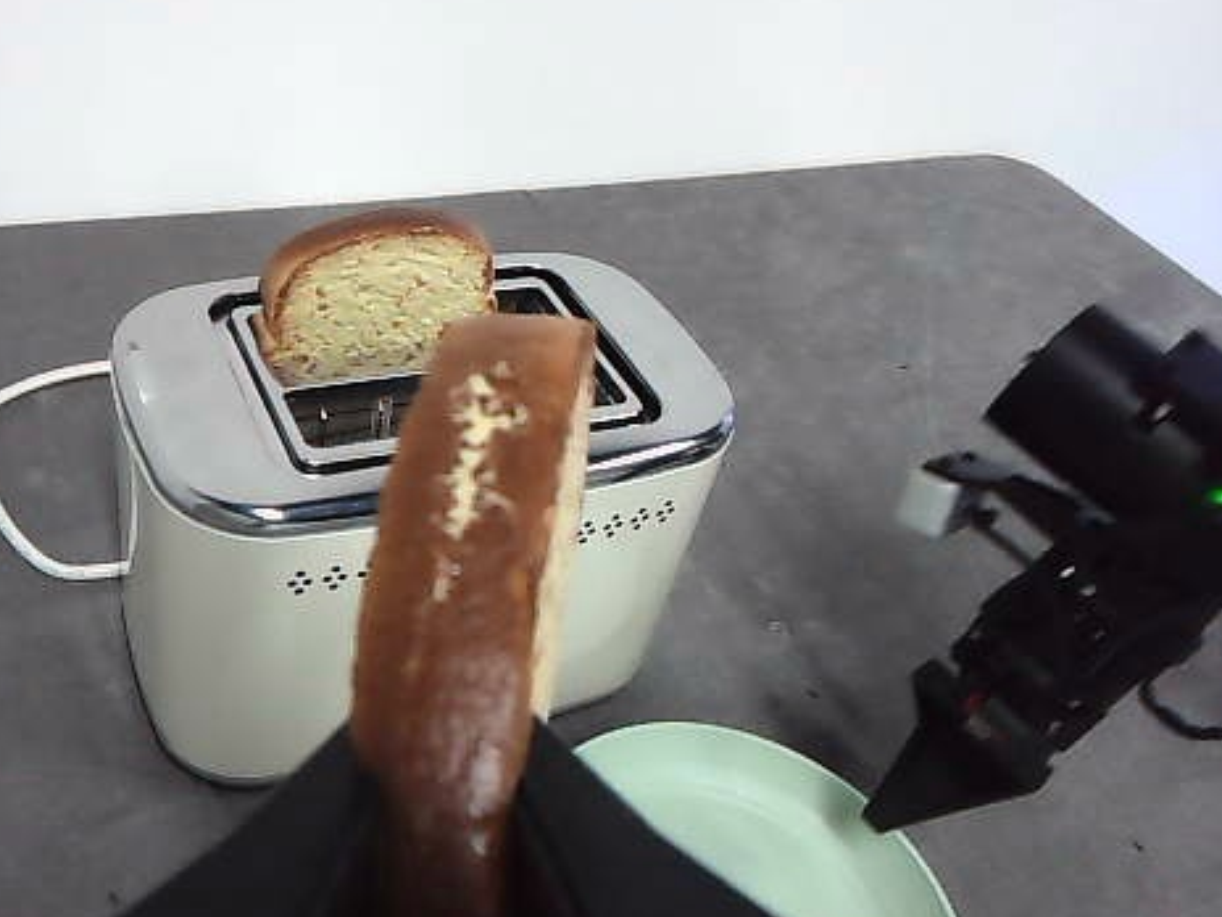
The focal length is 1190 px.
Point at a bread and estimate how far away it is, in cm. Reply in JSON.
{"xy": [364, 288], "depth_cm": 48.3}
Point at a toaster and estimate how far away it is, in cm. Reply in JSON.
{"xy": [248, 475], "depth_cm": 42.8}
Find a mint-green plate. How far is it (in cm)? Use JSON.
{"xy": [746, 805], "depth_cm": 55.5}
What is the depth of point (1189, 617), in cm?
42.6
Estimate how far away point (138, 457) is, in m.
0.434
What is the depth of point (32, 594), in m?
0.603
